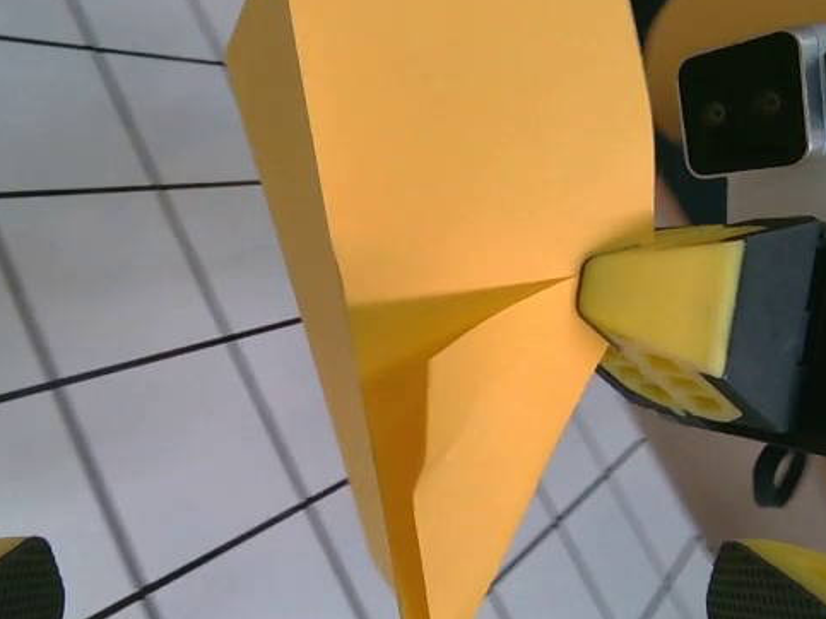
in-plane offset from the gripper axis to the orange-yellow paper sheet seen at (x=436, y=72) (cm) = right 1 and up 5
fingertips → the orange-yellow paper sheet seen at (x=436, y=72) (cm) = 11
